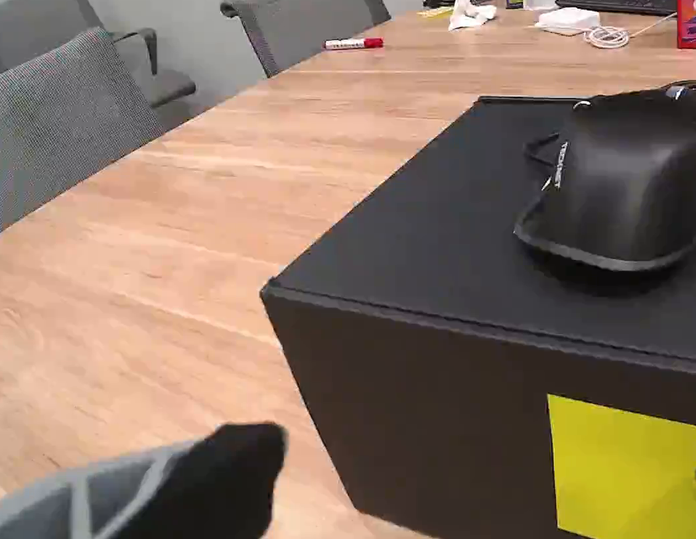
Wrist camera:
Measure the surface at (x=458, y=15) to the surface at (x=218, y=502), straight line.
Answer:
1.323 m
So how far away from us is the surface at (x=575, y=213) in this picture?
Answer:
0.229 m
Guess how far the surface at (x=414, y=331) is from the lens.
Answer:
0.238 m
Compared with the surface at (x=458, y=15), is the surface at (x=337, y=124) closer to the camera?
Answer:
yes
